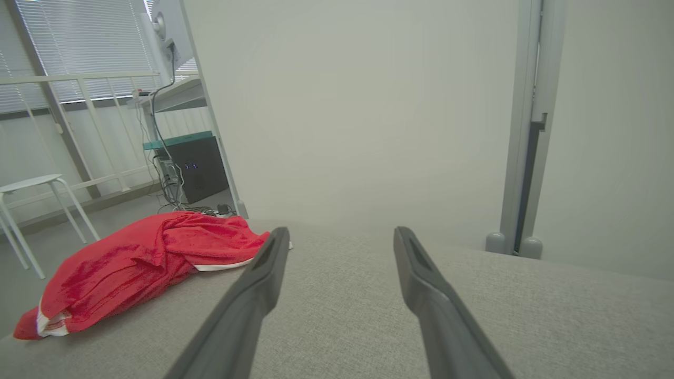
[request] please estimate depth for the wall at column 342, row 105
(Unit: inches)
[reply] Depth: 27.0 in.
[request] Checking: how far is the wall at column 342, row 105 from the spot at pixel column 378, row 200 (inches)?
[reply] Roughly 10.9 in in a straight line.
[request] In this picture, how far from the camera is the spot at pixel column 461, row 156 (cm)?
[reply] 57.6 cm or so.
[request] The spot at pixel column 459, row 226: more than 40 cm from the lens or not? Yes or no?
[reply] yes
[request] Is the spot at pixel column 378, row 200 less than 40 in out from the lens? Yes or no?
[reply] yes
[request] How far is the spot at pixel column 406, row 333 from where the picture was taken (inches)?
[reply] I'd estimate 8.5 in.
